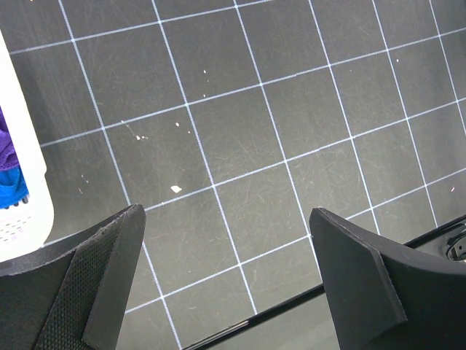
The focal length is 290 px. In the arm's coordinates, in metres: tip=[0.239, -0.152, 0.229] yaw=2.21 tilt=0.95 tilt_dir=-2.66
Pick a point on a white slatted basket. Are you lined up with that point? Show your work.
White slatted basket: at (31, 224)
Where the gripper would land if lowered straight down: (191, 200)
Error right in the image ≈ -0.139 m
Error up in the image ≈ -0.015 m
Image right, in the arm's axes = (cos(yaw), sin(yaw)) = (cos(2.21), sin(2.21)) = (-0.597, 0.803)
Image up, in the arm's axes = (-sin(yaw), cos(yaw)) = (-0.803, -0.597)
Move = error right · image right + error up · image up = -0.139 · (-0.597, 0.803) + (-0.015) · (-0.803, -0.597) = (0.095, -0.103) m
New position = tip + move = (0.239, -0.152) + (0.095, -0.103) = (0.334, -0.255) m
Length of the move = √(0.095² + (-0.103)²) = 0.140 m
Lined up (within 0.02 m)? 0.140 ≥ 0.02, so no
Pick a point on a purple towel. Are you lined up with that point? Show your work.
Purple towel: at (9, 160)
Where the gripper would land if lowered straight down: (191, 200)
Error right in the image ≈ -0.184 m
Error up in the image ≈ 0.043 m
Image right, in the arm's axes = (cos(yaw), sin(yaw)) = (cos(2.21), sin(2.21)) = (-0.597, 0.803)
Image up, in the arm's axes = (-sin(yaw), cos(yaw)) = (-0.803, -0.597)
Move = error right · image right + error up · image up = -0.184 · (-0.597, 0.803) + 0.043 · (-0.803, -0.597) = (0.075, -0.173) m
New position = tip + move = (0.239, -0.152) + (0.075, -0.173) = (0.314, -0.325) m
Length of the move = √(0.075² + (-0.173)²) = 0.189 m
Lined up (within 0.02 m)? 0.189 ≥ 0.02, so no
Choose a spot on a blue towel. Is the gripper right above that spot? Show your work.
Blue towel: at (13, 189)
Where the gripper would land if lowered straight down: (191, 200)
Error right in the image ≈ -0.187 m
Error up in the image ≈ 0.013 m
Image right, in the arm's axes = (cos(yaw), sin(yaw)) = (cos(2.21), sin(2.21)) = (-0.597, 0.803)
Image up, in the arm's axes = (-sin(yaw), cos(yaw)) = (-0.803, -0.597)
Move = error right · image right + error up · image up = -0.187 · (-0.597, 0.803) + 0.013 · (-0.803, -0.597) = (0.101, -0.158) m
New position = tip + move = (0.239, -0.152) + (0.101, -0.158) = (0.340, -0.310) m
Length of the move = √(0.101² + (-0.158)²) = 0.188 m
Lined up (within 0.02 m)? 0.188 ≥ 0.02, so no
